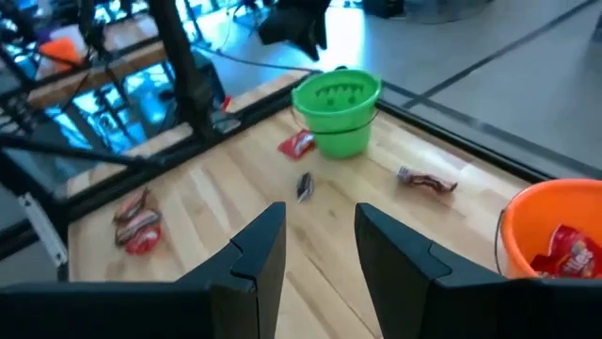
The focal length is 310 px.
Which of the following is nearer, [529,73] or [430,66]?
[529,73]

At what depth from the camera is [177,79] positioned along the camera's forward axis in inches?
25.68

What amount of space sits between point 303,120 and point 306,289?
17.38 inches

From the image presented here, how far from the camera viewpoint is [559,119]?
1.775m

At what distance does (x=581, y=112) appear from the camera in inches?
69.87

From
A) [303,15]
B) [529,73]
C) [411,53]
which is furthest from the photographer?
[411,53]

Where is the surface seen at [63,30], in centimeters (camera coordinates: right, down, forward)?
(-124.0, -71.7, 159.2)

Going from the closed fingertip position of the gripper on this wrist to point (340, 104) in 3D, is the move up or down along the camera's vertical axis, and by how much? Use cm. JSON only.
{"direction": "up", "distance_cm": 15.5}

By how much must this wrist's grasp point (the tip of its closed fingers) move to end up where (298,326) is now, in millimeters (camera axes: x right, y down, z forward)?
(-12, 194, 299)

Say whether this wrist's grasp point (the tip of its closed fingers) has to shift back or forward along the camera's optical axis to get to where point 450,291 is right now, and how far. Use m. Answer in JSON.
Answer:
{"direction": "back", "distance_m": 0.054}

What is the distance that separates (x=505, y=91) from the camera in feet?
6.808

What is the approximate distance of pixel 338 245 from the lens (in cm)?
48.7

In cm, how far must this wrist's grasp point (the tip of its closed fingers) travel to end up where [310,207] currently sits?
45.1

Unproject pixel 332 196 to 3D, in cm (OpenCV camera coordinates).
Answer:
(6.1, 5.3, 56.5)

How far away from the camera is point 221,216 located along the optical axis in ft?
1.924

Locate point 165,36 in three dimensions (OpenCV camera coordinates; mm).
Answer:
(-259, -252, 586)

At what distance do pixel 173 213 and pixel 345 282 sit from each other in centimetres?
37.5

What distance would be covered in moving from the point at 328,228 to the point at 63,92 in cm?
150.7

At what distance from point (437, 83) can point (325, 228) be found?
2209 mm

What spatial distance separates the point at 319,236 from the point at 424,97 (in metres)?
2.031

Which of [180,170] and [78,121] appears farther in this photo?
[78,121]

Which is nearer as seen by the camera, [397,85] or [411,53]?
[397,85]

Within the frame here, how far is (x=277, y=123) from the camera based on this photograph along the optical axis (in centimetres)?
78.2

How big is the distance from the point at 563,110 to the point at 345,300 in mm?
2133

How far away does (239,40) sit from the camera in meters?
3.900

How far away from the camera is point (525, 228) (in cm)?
34.6

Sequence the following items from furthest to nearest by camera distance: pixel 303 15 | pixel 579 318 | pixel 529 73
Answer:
pixel 529 73 → pixel 303 15 → pixel 579 318
